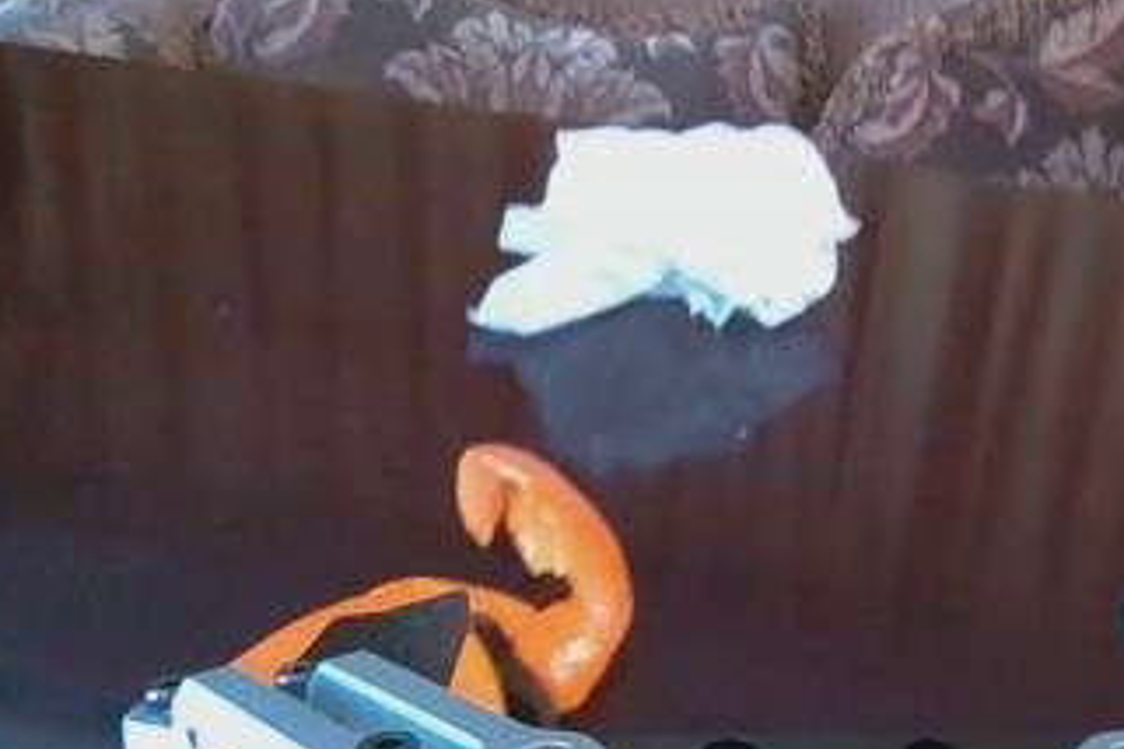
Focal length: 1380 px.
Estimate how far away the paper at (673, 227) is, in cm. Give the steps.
Physical size ≈ 11.1 cm
Edge pixels: (499, 232), (856, 222)
Size in pixels = √((856 − 499)² + (232 − 222)²) = 357 px
Distance from the camera = focal length × physical size / size in pixels = 1380 × 11.1 / 357 = 42.9 cm
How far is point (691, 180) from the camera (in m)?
0.414
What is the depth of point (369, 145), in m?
0.531
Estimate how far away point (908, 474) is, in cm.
35.1
